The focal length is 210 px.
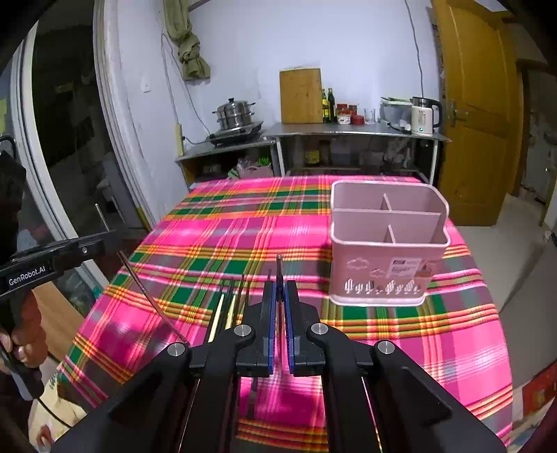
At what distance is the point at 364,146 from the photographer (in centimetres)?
140.5

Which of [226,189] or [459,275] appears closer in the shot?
[459,275]

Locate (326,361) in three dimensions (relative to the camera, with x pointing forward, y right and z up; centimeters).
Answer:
(6.7, 1.8, -4.7)

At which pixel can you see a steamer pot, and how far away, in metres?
(235, 113), 1.260 metres

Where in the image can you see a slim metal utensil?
(279, 268)

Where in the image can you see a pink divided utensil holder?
(386,244)

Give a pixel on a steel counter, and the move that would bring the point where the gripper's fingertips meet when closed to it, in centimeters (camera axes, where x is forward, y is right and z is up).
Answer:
(348,131), offset (97.3, 41.6, 63.8)

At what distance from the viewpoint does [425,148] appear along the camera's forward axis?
120.1cm

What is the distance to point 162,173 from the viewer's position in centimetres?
127.0

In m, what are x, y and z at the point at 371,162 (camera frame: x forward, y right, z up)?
(1.419, 0.696, 0.528)

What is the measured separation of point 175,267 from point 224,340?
370mm

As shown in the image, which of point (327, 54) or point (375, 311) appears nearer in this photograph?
point (375, 311)

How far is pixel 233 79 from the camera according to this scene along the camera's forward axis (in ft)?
4.492

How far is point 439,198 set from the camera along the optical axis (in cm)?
21.5

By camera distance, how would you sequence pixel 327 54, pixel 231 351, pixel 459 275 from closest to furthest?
pixel 231 351
pixel 459 275
pixel 327 54

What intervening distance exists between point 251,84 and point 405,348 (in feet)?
5.913

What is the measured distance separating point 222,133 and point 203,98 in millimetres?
599

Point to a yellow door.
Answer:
[477, 105]

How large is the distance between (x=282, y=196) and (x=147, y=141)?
1097 mm

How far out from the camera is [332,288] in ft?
0.952

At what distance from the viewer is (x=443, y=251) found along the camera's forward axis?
0.190m

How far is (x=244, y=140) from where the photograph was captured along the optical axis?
127.3 centimetres
